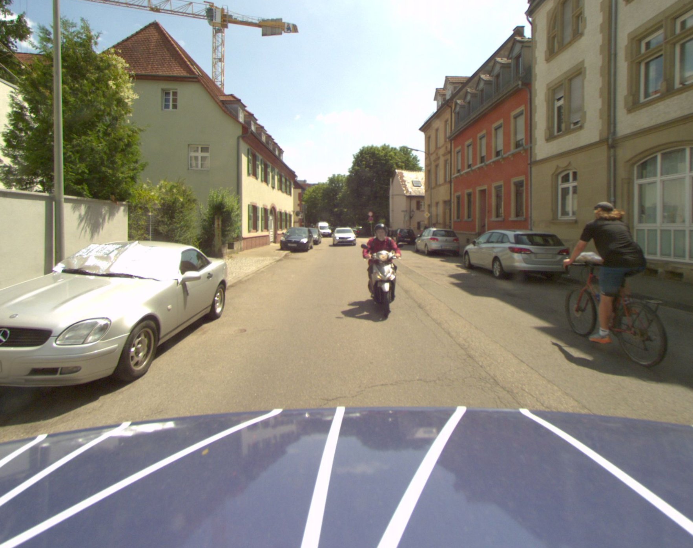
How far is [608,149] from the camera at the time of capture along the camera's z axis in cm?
1094

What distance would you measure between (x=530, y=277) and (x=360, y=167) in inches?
1975

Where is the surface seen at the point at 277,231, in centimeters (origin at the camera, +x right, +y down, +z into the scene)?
(-599, -374, 3016)

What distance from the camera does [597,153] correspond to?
37.5 ft

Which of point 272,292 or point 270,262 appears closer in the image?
point 272,292

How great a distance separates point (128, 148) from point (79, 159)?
4.05ft

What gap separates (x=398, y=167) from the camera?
54.1m

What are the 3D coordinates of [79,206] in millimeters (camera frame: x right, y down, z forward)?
(-5443, -1389, 7042)

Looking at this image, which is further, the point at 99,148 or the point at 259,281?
the point at 259,281

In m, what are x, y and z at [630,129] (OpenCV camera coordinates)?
(8.42, -4.30, 10.31)

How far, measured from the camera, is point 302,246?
21.5 meters

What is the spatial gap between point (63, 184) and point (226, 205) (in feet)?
31.0

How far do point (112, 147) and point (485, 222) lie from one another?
2032cm

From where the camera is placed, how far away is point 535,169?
15.0 m

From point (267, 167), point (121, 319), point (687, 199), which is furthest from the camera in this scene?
point (267, 167)

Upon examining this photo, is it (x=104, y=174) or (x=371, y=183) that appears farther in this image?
(x=371, y=183)

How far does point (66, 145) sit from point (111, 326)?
618 centimetres

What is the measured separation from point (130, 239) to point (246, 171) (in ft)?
40.7

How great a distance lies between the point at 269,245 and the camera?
2682 cm

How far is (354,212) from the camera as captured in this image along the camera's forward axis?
57.1 meters

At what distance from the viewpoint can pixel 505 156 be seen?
18169 mm

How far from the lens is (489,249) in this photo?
36.8 feet

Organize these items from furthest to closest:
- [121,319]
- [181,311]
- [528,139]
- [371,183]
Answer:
[371,183] > [528,139] > [181,311] > [121,319]
